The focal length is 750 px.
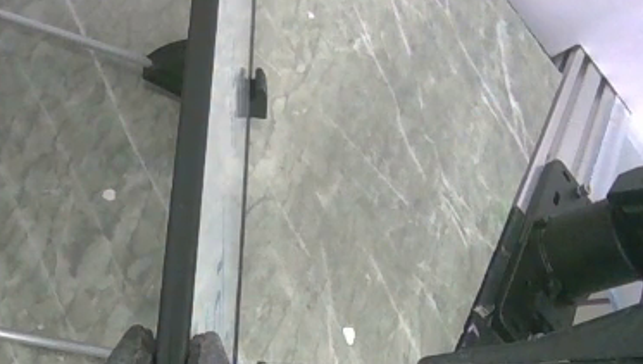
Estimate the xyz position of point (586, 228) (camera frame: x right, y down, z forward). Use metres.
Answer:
(0.183, 0.034, 0.555)

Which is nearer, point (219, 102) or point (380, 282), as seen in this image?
point (219, 102)

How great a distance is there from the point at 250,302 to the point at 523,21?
52.1 centimetres

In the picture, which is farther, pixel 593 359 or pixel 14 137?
pixel 14 137

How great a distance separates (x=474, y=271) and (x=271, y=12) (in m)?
0.222

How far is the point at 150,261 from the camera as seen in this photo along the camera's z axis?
1.136ft

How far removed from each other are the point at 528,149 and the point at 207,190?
543mm

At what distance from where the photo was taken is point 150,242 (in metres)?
0.351

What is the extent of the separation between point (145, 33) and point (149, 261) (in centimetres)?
13.0

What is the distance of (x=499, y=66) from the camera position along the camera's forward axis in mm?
670

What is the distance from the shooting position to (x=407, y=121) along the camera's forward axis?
544mm

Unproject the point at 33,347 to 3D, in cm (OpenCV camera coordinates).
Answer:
(-11.9, 6.8, 28.9)

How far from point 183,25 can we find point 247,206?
11.0cm

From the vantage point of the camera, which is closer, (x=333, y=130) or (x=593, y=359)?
(x=593, y=359)

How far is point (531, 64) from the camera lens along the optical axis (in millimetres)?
713

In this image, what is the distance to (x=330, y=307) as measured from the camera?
419mm

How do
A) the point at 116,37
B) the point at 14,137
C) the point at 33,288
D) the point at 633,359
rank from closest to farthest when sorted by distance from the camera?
the point at 633,359 < the point at 33,288 < the point at 14,137 < the point at 116,37

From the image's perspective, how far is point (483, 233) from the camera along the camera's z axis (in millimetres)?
554

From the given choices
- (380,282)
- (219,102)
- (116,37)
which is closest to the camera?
(219,102)

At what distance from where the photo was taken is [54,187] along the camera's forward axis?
326 mm

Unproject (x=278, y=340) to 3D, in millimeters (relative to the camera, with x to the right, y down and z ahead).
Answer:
(-23, 83, 383)

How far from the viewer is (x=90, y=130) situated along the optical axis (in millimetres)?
352

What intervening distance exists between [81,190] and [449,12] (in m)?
0.402
